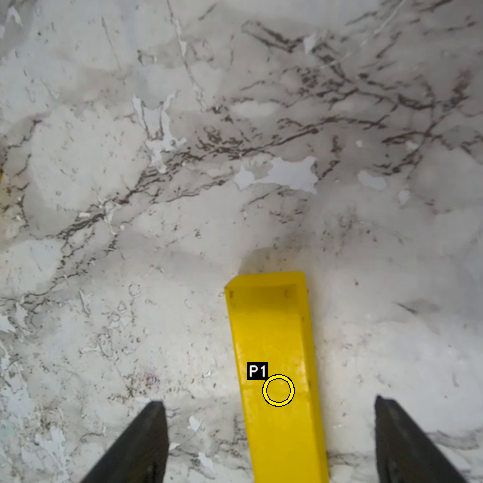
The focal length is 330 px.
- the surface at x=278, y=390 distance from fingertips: 3.4 cm
